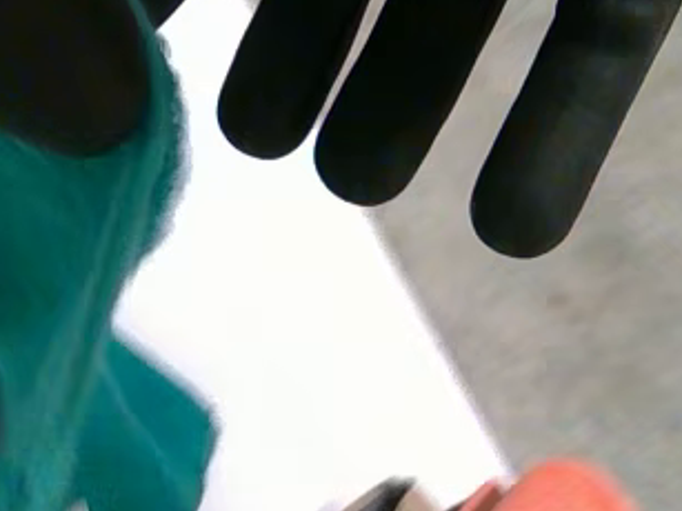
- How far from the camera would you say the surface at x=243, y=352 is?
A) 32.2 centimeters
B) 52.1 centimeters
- B) 52.1 centimeters
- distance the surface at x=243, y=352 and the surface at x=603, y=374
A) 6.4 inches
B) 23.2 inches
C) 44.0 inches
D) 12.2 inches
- D) 12.2 inches
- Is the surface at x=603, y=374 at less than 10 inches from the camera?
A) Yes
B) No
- B) No
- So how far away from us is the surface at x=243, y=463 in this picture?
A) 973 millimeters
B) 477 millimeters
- B) 477 millimeters
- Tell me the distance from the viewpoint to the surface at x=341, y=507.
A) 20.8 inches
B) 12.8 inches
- A) 20.8 inches
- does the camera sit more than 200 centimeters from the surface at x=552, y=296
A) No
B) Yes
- A) No
